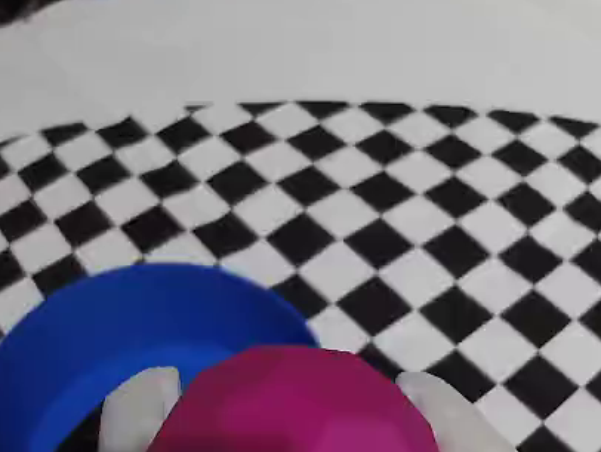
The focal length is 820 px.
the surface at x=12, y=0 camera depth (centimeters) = 111.5
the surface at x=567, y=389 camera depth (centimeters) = 25.6
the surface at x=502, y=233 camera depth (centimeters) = 30.9
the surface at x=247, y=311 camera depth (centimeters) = 25.4
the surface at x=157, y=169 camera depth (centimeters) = 34.2
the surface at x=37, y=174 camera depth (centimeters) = 34.5
